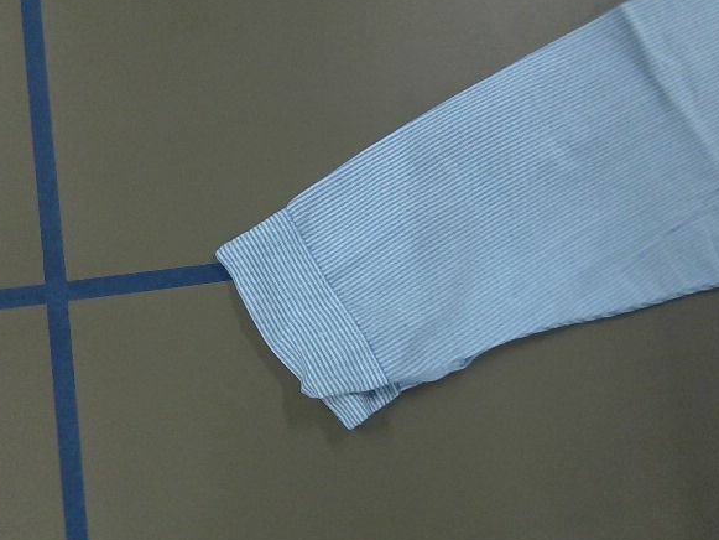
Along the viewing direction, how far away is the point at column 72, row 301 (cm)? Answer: 28.7 cm.
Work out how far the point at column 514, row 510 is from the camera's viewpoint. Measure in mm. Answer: 312 mm.
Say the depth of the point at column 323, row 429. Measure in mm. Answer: 301 mm.
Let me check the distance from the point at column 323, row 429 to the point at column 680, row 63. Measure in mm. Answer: 309 mm.
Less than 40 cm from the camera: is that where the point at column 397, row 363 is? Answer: Yes.
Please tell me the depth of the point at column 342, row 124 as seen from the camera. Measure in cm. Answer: 31.9 cm.
